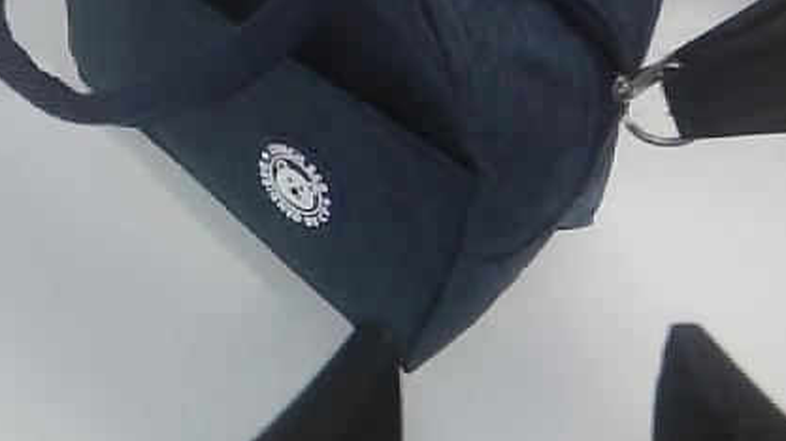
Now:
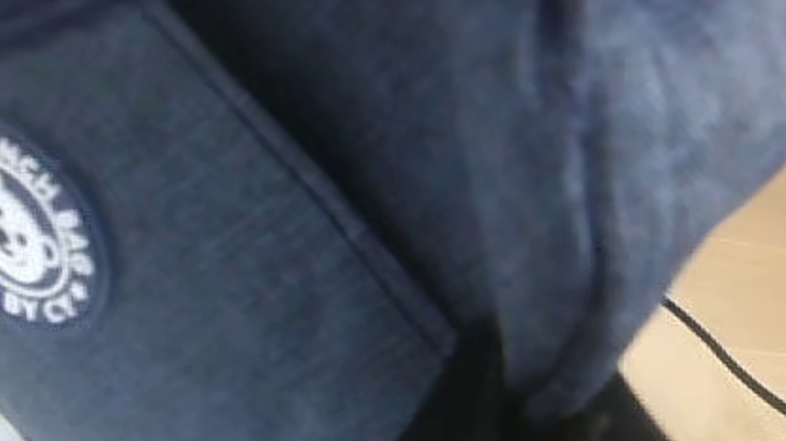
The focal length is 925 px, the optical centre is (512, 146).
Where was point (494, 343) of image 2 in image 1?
on the gripper
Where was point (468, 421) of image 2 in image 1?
on the gripper
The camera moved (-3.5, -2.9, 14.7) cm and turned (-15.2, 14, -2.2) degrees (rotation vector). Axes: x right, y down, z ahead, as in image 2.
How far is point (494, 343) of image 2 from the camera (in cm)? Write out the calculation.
Match in image 1: it moves with the camera, so can't triangulate
Depth ≈ 10.6 cm
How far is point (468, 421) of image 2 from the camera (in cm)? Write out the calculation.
Match in image 1: it moves with the camera, so can't triangulate
Depth ≈ 9.2 cm
